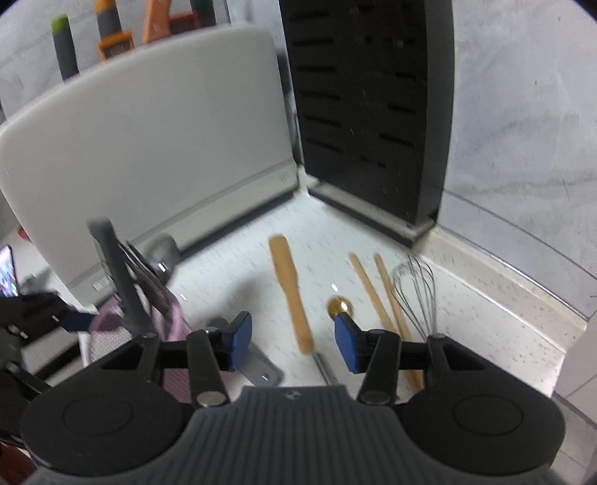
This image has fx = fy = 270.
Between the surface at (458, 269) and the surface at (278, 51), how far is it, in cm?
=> Close to 36.6 cm.
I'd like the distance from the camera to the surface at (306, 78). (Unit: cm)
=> Depth: 25.2 cm.
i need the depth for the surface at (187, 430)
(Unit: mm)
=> Somewhere near 44 mm.
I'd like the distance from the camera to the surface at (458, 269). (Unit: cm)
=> The camera is 27.4 cm from the surface at (458, 269).
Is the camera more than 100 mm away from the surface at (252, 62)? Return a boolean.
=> True
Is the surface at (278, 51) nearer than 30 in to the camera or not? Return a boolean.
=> True
